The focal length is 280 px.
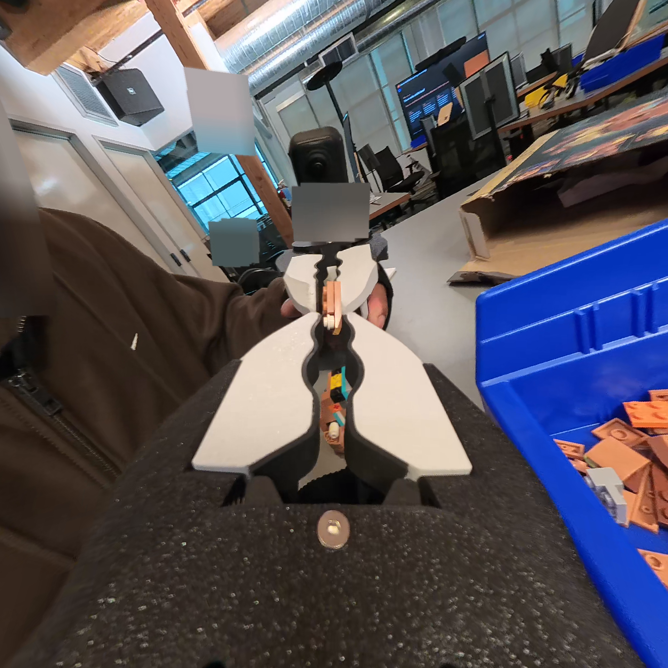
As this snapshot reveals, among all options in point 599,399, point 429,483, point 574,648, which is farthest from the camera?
point 599,399

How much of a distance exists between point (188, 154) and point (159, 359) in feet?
18.746

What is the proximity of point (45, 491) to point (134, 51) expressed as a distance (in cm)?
466.6

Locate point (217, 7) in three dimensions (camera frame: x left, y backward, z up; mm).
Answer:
(1502, -3618, 4215)

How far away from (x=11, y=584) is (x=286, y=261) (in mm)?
251

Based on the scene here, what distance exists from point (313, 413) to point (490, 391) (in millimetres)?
120

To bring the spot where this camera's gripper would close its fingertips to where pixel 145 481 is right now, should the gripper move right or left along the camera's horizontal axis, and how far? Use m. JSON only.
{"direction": "left", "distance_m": 0.040}

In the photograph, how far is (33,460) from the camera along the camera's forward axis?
0.618 feet

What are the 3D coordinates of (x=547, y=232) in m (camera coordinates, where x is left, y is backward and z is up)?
(-0.274, -0.359, 0.129)

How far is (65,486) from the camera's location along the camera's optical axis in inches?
7.70

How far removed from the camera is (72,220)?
300 millimetres

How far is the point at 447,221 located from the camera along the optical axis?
60.7 centimetres

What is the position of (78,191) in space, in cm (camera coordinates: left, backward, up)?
(220.2, -241.5, 122.5)

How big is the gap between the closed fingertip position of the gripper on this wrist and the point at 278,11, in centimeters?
515.1

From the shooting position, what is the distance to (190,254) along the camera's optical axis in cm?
349.7

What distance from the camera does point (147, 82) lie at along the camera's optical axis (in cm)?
337.3

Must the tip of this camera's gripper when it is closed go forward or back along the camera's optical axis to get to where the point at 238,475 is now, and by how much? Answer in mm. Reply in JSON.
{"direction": "back", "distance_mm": 82}

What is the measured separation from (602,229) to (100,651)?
1.486ft

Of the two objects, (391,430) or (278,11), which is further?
(278,11)

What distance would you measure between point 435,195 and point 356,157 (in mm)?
2817

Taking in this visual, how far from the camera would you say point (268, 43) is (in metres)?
3.672

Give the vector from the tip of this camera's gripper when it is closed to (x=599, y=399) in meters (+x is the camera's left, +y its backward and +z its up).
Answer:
(-0.146, -0.009, -0.045)

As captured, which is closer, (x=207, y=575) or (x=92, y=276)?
(x=207, y=575)

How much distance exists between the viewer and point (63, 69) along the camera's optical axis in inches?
107.69

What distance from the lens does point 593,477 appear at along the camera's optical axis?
0.126 meters

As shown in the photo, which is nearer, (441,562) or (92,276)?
(441,562)

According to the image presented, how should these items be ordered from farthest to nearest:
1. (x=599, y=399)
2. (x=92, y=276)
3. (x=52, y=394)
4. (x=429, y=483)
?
(x=92, y=276), (x=52, y=394), (x=599, y=399), (x=429, y=483)
